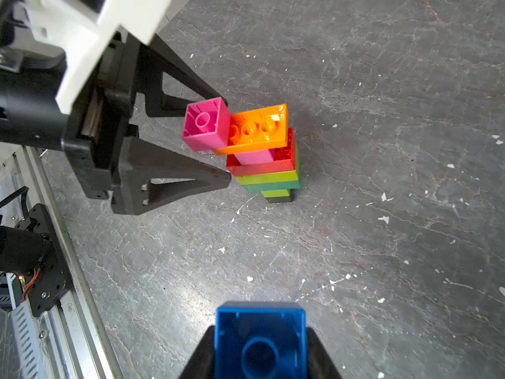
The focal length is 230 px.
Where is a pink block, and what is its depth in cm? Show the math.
Location: (267, 156)
Edge pixels: (237, 160), (272, 155)
Apparent span = sqrt((272 - 237)^2 + (160 - 155)^2) = 35 px
Physical span: about 3.2 cm
Distance from the camera = focal length * physical span / apparent span = 230 * 3.2 / 35 = 21.0 cm
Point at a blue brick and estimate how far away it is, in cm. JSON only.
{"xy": [260, 359], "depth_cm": 8.2}
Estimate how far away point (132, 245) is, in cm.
35.4
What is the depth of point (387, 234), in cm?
25.3
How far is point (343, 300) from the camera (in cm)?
24.6
